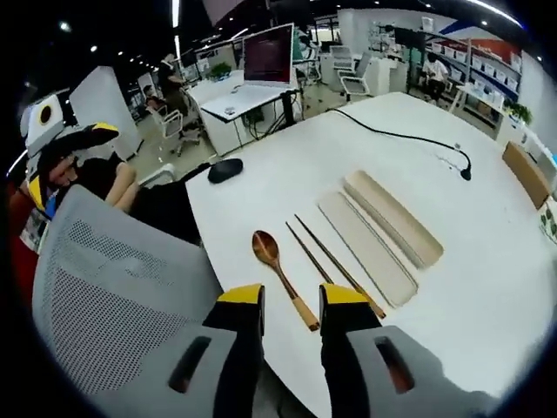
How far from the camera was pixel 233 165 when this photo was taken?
1.476ft

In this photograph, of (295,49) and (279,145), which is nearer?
(279,145)

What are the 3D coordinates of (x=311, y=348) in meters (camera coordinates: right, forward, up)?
(0.031, 0.183, -0.188)

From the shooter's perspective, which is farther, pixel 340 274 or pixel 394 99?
pixel 394 99

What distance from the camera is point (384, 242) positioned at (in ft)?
0.869

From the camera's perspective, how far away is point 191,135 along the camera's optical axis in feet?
8.640

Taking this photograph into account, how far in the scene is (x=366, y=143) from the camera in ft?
1.497

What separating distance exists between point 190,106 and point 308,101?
239.9cm

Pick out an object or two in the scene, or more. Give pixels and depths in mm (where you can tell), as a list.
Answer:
- grey mesh chair (113, 287)
- open cutlery case (366, 248): 265 mm
- black cable (409, 138)
- wooden spoon (281, 274): 257 mm

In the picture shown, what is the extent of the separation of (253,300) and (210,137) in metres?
2.213

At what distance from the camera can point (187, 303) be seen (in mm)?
222

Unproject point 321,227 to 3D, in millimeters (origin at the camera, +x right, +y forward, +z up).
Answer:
(59, 308, -40)

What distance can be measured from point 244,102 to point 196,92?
8.003 ft

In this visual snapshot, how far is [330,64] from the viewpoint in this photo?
9.682ft

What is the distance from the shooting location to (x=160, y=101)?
9.196 feet

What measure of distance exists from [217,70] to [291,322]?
3.302 metres

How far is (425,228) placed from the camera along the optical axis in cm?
23.9

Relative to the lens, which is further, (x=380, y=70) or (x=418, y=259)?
(x=380, y=70)
